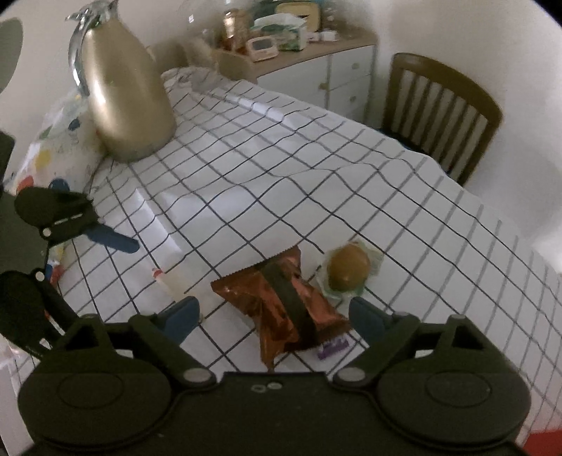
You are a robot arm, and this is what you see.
How much farther from the camera is the wooden chair near (439,116) than the gold thermos jug near (126,95)?
42.8 centimeters.
Report the depth value at the small purple wrapper near (332,347).
21.3 centimeters.
Tell me the distance from the camera to the cluttered white dresser near (316,67).
62.2 centimeters.
